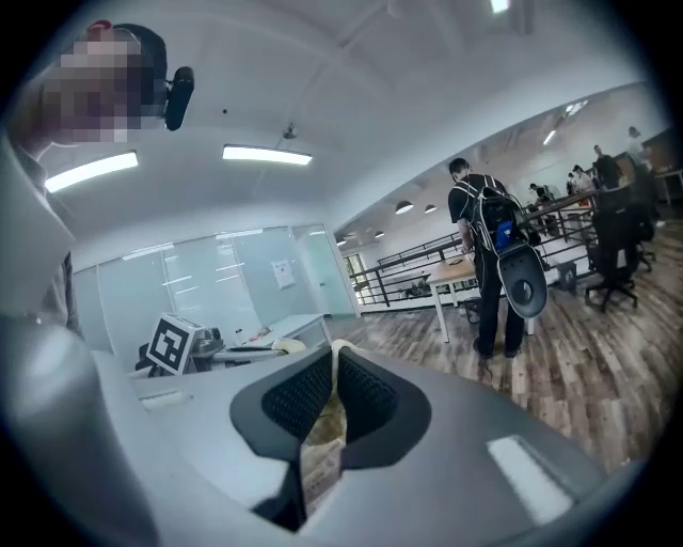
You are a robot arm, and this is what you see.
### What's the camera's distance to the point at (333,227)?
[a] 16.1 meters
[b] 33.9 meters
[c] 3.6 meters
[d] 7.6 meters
c

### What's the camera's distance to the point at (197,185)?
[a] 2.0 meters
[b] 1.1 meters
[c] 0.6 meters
a

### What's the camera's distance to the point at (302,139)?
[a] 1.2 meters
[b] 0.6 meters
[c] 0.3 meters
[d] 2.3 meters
d

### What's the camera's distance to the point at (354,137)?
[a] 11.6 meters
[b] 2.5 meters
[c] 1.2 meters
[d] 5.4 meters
b

